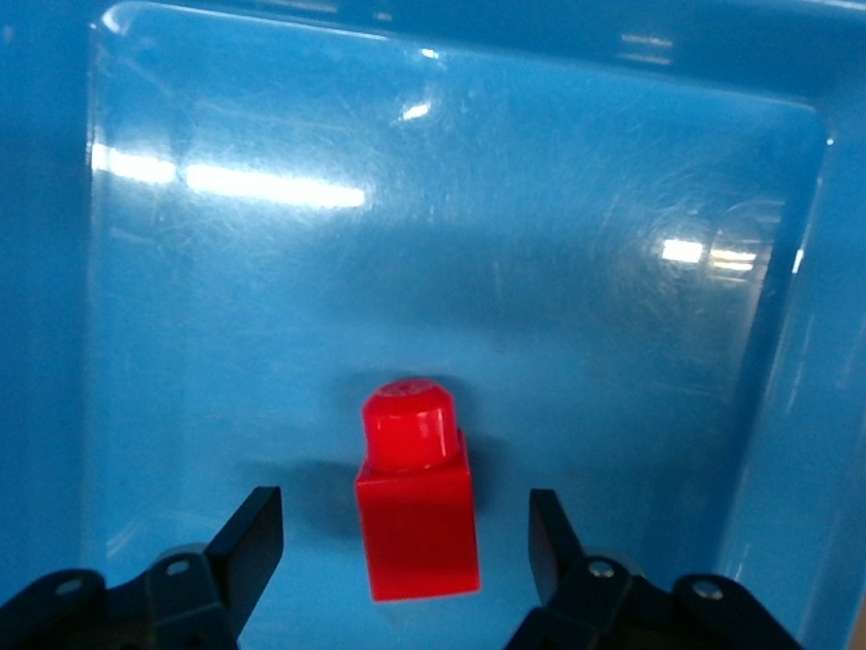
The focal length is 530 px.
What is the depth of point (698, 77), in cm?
14.8
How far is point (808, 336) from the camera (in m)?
0.158
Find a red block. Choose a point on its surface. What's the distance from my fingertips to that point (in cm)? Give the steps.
Where the fingertips would meet: pixel (404, 529), depth: about 16.4 cm
Red block: pixel (416, 515), depth: about 14.1 cm
Forward = object depth - fingertip depth = 14.1 - 16.4 = -2.3 cm
Right of the fingertips: about 0.5 cm
Down from the fingertips: about -1.2 cm
Distance = sqrt(forward^2 + right^2 + down^2) = sqrt((-2.3)^2 + 0.5^2 + (-1.2)^2) = 2.6 cm
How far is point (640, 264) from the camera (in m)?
0.159
